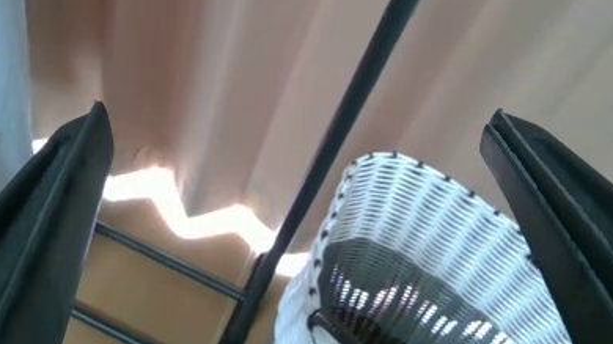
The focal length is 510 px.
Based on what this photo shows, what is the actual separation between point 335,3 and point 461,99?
0.23 meters

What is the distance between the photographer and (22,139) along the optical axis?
1.684 feet

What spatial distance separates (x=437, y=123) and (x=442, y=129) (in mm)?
18

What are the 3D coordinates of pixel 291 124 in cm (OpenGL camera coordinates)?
(-2.4, 7.9, -84.7)

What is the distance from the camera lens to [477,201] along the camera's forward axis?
62.7 cm

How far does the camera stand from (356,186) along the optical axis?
64.4 cm

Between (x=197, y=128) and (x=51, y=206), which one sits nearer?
(x=51, y=206)

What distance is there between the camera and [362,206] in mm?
681

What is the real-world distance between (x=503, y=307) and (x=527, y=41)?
34.2 cm

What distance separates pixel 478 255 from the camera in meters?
0.65

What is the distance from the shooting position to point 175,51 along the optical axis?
0.79 m

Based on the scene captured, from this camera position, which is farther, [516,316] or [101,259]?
[101,259]

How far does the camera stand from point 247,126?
870mm

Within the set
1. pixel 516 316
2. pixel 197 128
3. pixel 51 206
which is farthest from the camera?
pixel 197 128

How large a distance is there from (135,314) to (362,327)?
1.223 feet

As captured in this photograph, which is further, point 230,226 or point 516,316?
point 230,226

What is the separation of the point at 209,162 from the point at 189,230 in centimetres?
14.2

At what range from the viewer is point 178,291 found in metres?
0.89

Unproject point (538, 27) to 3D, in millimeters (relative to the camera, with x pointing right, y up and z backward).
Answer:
(296, 185, -661)

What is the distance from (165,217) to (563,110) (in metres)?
0.69

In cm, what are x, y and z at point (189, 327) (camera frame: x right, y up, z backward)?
(-19.7, -26.3, -85.5)

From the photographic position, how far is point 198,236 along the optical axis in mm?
962

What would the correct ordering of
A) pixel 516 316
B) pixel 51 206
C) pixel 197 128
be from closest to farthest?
pixel 51 206
pixel 516 316
pixel 197 128
